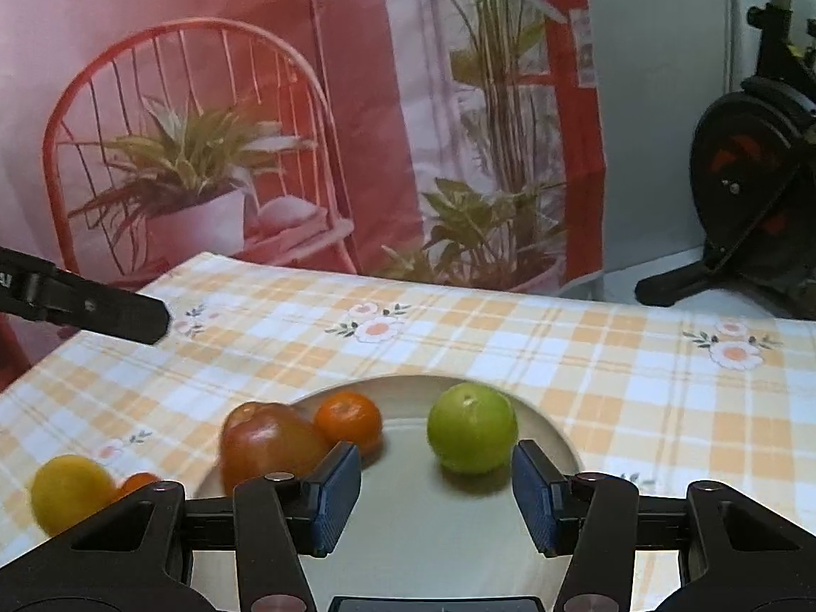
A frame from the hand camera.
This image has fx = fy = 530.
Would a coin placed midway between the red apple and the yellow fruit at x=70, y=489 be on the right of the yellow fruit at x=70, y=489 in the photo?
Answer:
yes
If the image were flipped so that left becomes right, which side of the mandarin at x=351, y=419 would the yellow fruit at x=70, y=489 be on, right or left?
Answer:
right
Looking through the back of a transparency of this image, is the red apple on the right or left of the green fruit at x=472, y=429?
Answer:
right
